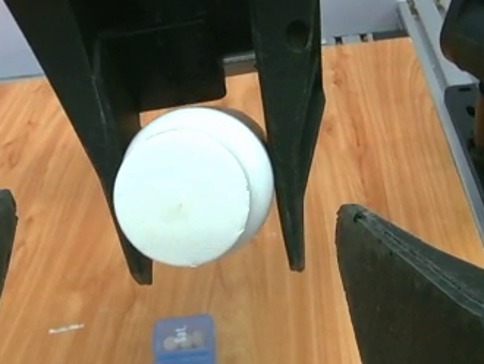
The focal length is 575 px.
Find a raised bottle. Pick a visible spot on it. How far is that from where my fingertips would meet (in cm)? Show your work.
Where the fingertips would meet: at (173, 209), depth: about 14.9 cm
Raised bottle: at (190, 187), depth: about 15.9 cm
Ahead = object depth - fingertip depth = 15.9 - 14.9 = 1.0 cm
Right of the fingertips: about 0.5 cm
Down from the fingertips: about -0.5 cm
Distance = sqrt(ahead^2 + right^2 + down^2) = sqrt(1.0^2 + 0.5^2 + (-0.5)^2) = 1.2 cm
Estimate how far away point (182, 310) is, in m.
0.407
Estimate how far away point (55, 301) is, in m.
0.438
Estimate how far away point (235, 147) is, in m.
0.166
